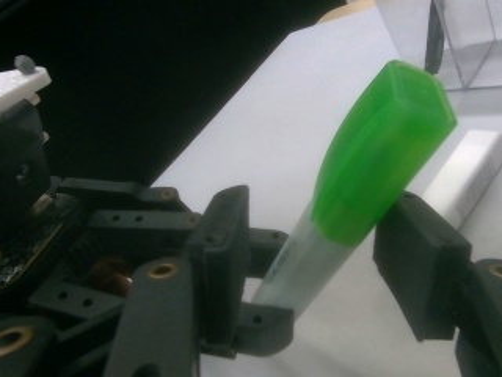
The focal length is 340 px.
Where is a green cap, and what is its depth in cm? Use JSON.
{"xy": [399, 123], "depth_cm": 6.6}
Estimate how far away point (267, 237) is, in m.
0.137
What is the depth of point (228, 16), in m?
1.104
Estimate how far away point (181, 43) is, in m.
1.038
